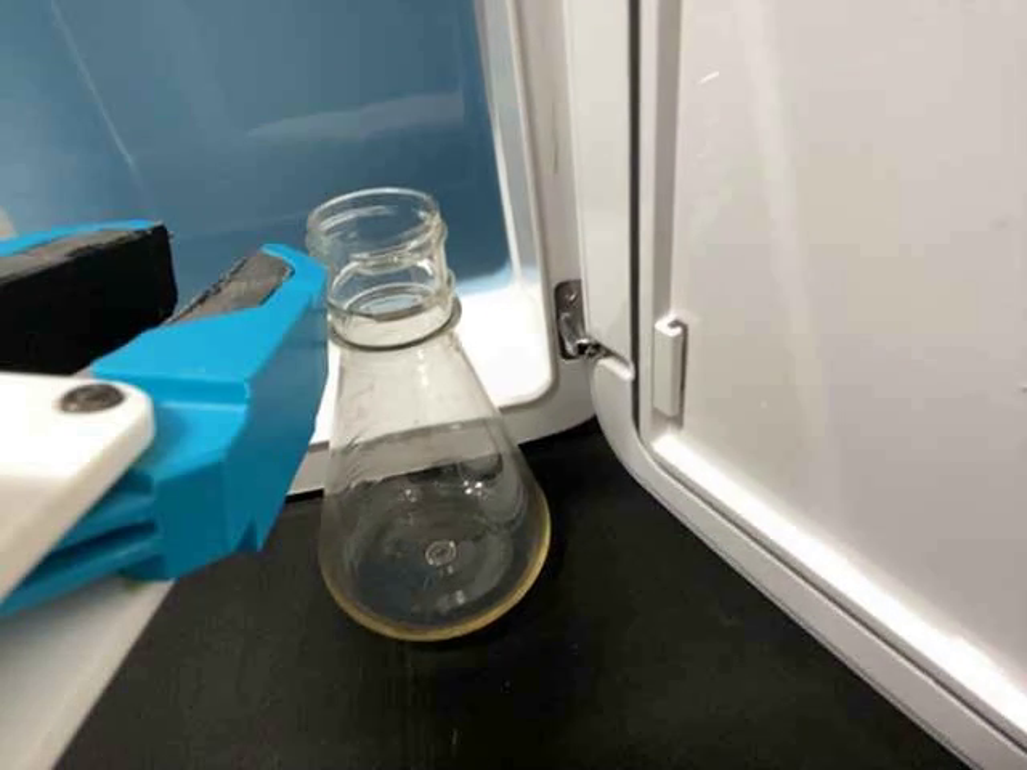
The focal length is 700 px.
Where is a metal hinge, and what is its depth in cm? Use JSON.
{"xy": [575, 344], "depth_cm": 25.5}
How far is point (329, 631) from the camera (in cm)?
25.8
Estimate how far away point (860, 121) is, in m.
0.141
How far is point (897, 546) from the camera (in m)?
0.181
